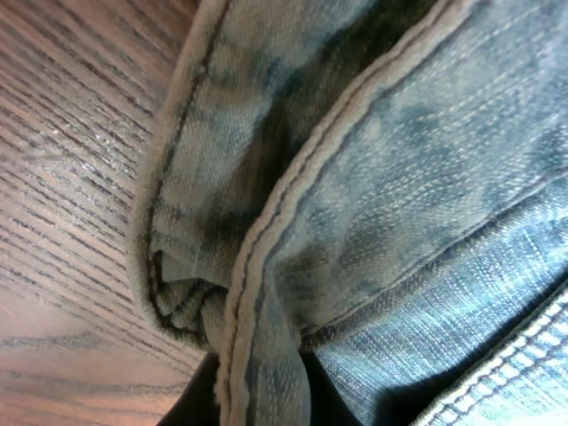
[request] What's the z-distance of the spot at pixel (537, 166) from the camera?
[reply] 77 millimetres
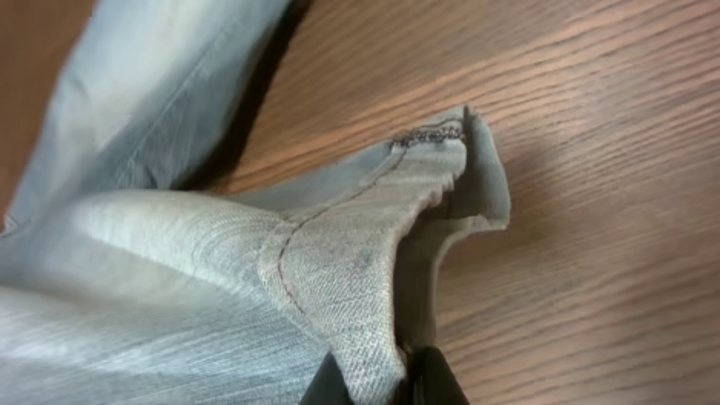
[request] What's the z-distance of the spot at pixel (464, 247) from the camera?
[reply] 355 millimetres
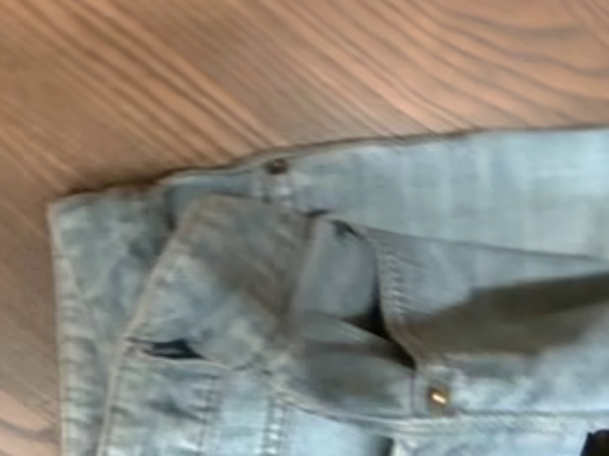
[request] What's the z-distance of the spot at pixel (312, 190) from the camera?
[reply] 280 millimetres
